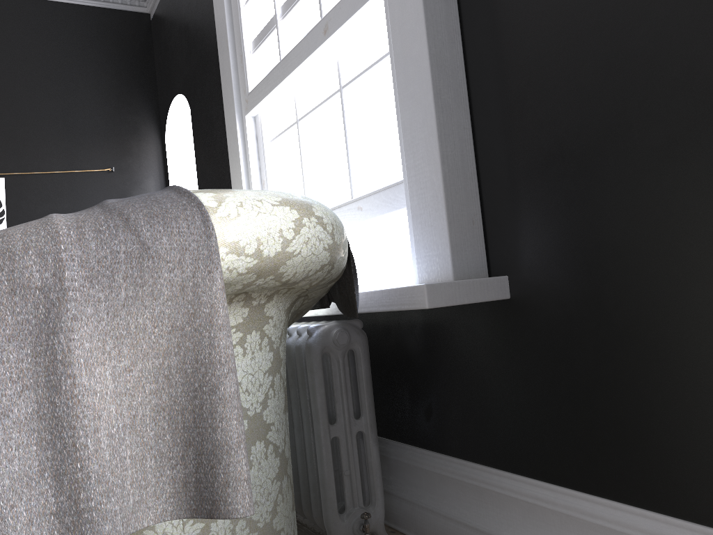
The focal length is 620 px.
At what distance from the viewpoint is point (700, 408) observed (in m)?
1.32

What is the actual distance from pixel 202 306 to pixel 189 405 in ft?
0.51

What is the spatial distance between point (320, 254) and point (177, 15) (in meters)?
4.05

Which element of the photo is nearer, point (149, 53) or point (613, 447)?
point (613, 447)

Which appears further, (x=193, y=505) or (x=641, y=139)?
(x=641, y=139)

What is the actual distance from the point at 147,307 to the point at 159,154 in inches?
183

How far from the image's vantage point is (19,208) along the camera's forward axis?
471 cm

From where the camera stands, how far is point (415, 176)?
6.26 feet

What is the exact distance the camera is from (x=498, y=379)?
1.86 metres

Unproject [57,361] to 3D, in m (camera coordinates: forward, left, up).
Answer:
(0.87, 0.42, -0.11)

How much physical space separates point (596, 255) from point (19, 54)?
489 cm

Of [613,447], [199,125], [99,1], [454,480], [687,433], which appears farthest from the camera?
[99,1]

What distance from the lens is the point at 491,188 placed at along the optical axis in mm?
1819

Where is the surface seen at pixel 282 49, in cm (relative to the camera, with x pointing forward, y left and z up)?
(282, 34, 105)

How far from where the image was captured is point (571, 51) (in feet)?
5.03

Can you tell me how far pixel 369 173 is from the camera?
92.5 inches

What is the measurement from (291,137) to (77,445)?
2.26 meters

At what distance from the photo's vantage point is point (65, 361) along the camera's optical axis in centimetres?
87

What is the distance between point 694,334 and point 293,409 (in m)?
1.38

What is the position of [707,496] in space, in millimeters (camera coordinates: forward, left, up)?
(1316, -749, -461)

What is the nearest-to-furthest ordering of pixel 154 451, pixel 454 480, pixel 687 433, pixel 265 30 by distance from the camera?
pixel 154 451
pixel 687 433
pixel 454 480
pixel 265 30

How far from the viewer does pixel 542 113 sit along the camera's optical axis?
1.63 metres

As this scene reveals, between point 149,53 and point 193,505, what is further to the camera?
point 149,53
